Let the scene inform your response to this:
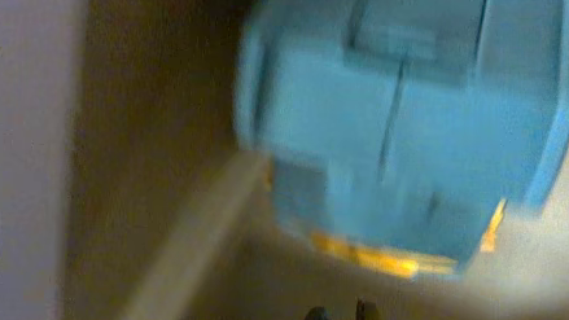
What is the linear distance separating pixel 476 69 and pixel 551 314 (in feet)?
0.391

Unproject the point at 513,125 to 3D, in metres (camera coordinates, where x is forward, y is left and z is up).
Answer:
(0.050, -0.029, 0.004)

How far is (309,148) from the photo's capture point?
0.061m

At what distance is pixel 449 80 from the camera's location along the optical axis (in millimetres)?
52

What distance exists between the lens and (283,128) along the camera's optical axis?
0.200ft

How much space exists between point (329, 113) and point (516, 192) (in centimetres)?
2.7

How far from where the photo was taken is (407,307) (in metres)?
0.146

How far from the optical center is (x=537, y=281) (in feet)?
0.421

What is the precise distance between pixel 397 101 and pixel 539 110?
0.057 feet

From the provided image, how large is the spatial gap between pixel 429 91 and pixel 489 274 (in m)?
0.106

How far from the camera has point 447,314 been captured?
14.1 cm

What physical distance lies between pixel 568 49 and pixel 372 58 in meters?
0.026

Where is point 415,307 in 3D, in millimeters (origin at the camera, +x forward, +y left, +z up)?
(146, -47, -53)

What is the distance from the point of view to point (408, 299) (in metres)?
0.145

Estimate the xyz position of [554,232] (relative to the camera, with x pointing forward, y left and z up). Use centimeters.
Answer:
(12.3, -8.5, -2.3)

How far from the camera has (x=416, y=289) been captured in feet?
0.469

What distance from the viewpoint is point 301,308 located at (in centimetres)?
15.9

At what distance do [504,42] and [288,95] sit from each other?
0.098 ft
